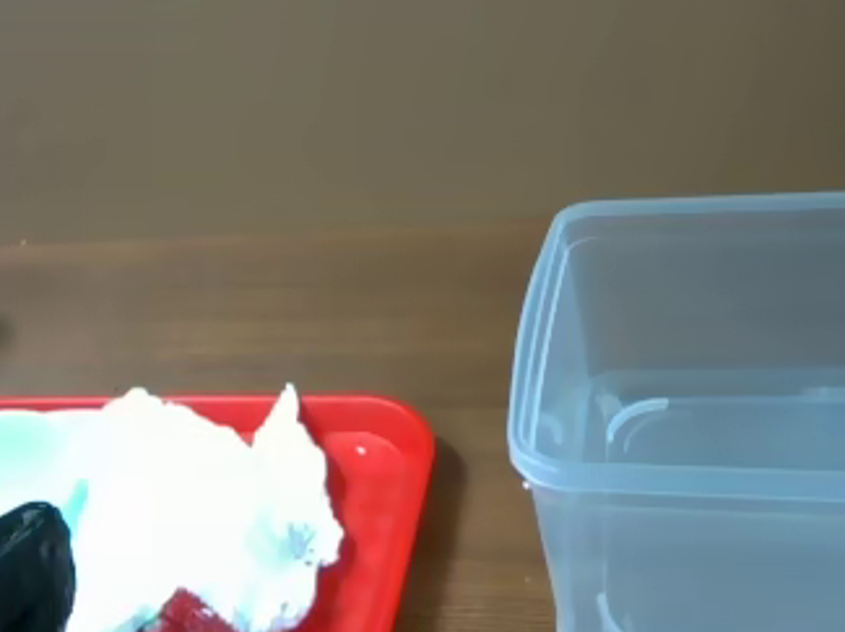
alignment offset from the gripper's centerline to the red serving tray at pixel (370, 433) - 0.053m left / 0.187m down
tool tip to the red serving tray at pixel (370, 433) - 0.326m
